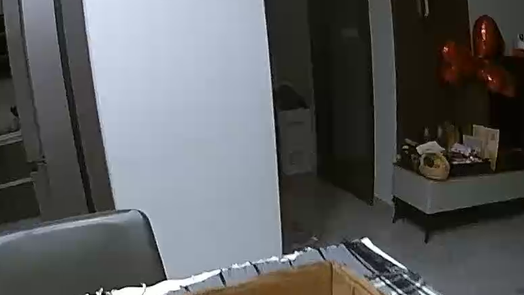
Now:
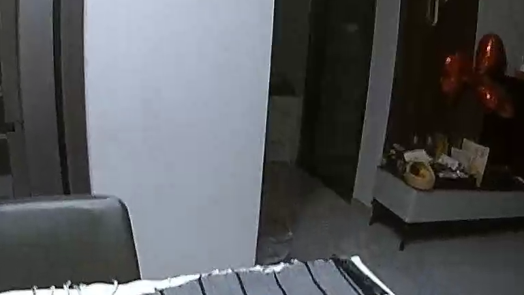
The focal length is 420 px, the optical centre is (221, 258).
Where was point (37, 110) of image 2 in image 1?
[57, 147]
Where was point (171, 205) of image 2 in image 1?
[195, 223]
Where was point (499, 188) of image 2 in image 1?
[514, 168]
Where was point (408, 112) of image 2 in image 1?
[415, 106]
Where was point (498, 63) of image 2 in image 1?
[495, 45]
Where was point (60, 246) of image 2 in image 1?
[90, 259]
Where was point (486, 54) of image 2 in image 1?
[482, 38]
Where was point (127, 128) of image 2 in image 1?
[143, 153]
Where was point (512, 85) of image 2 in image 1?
[511, 63]
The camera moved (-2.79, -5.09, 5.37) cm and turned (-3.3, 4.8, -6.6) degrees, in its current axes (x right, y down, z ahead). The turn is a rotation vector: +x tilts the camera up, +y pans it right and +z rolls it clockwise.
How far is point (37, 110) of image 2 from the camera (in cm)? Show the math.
In image 1: (57, 147)
Lens distortion: too large to triangulate
Estimated depth ≈ 129.3 cm
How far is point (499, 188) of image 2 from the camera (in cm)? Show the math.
In image 1: (514, 168)
Lens distortion: too large to triangulate
Estimated depth ≈ 235.0 cm
